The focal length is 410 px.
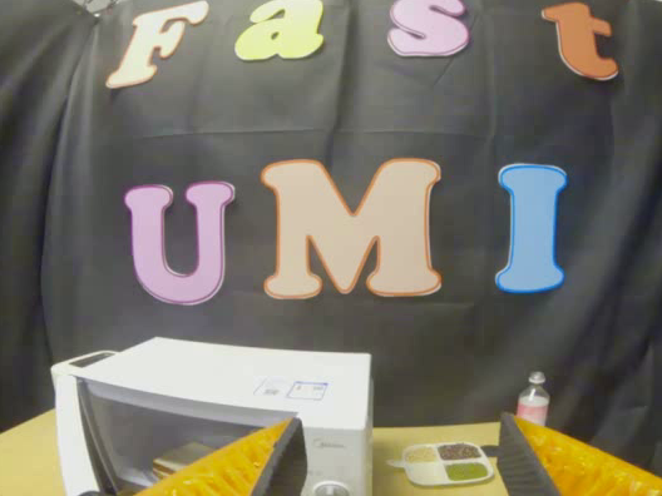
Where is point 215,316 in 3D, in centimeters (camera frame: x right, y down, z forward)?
(-28.1, 18.1, 91.7)

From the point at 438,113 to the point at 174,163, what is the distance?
0.654 meters

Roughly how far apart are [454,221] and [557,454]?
0.787m

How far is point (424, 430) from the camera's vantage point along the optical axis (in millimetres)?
847

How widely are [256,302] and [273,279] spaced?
0.074m

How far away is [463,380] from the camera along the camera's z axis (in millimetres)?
858

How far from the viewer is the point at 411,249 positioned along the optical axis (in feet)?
2.812

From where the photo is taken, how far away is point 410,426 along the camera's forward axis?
0.872 meters

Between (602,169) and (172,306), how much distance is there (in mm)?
1132

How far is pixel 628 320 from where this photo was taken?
787 mm

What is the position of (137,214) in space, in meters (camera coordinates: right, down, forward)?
(-0.508, -0.097, 0.950)

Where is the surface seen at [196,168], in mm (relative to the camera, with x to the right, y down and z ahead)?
(-334, -217, 922)

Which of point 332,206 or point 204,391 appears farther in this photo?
point 332,206

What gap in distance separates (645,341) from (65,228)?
1664mm

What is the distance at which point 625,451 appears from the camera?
0.768 meters

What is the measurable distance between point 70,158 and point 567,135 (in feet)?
4.508

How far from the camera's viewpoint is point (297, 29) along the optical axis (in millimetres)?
895

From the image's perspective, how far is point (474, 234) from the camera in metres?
0.843

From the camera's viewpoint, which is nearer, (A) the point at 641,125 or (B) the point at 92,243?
(A) the point at 641,125

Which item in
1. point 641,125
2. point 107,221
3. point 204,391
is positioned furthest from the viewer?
point 107,221

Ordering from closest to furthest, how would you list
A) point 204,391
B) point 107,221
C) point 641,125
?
point 204,391 < point 641,125 < point 107,221

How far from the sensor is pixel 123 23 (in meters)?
1.003
